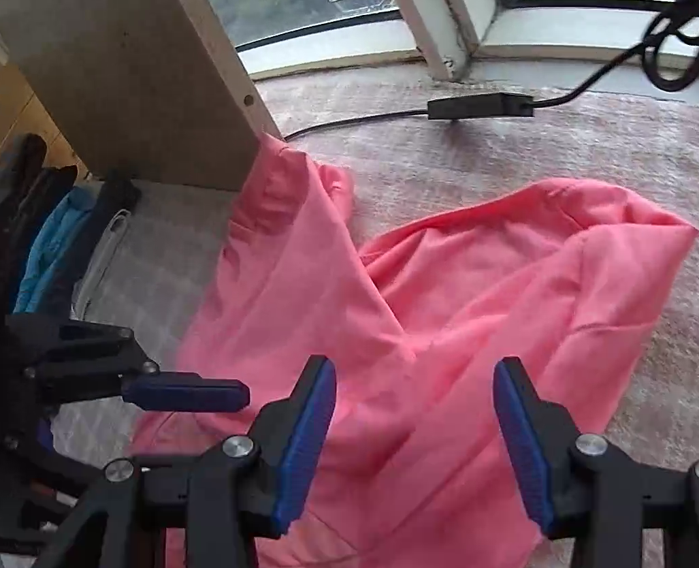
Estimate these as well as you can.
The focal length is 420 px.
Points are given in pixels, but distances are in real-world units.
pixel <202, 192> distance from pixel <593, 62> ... 12.5 inches
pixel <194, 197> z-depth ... 13.7 inches
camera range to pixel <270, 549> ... 6.4 inches
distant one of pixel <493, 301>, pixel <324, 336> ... pixel <324, 336>
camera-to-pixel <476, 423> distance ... 5.1 inches
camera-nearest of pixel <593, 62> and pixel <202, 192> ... pixel <593, 62>
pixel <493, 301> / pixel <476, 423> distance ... 2.1 inches
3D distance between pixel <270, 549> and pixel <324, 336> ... 4.2 inches
